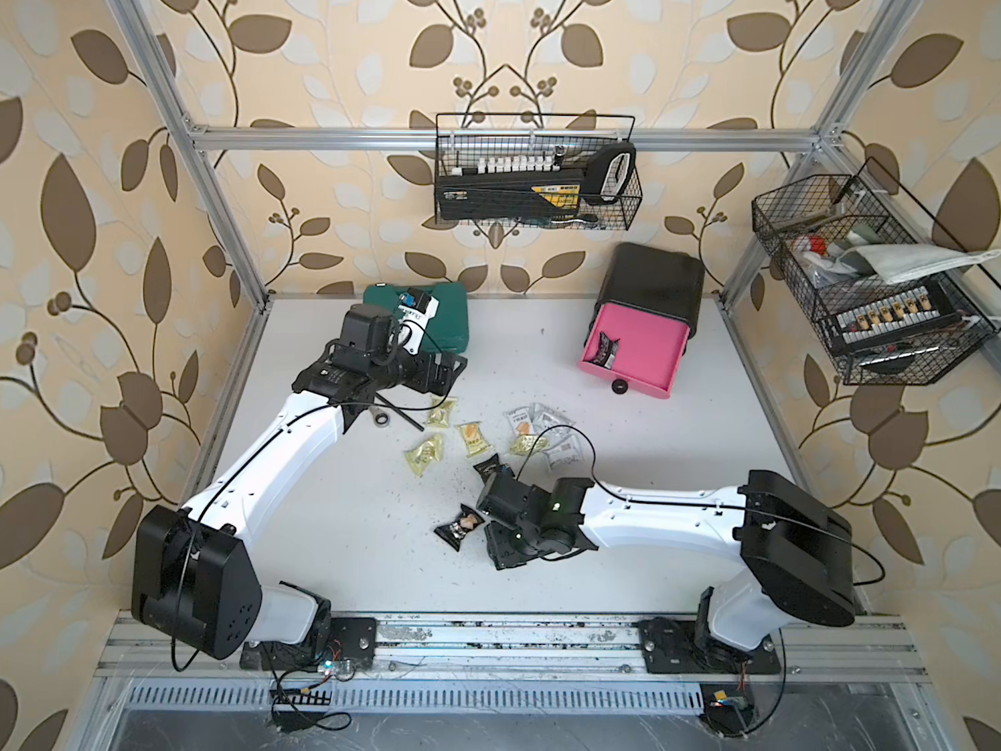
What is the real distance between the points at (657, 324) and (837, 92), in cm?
50.1
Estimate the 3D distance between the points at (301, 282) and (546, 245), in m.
0.610
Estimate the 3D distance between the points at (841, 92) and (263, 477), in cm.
109.4
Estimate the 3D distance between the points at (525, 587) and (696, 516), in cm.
41.9
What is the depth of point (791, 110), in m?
0.903
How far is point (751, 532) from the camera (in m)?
0.445
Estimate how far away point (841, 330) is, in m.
0.725
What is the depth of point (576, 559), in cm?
70.6
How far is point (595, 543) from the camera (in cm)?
57.6
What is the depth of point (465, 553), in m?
0.846
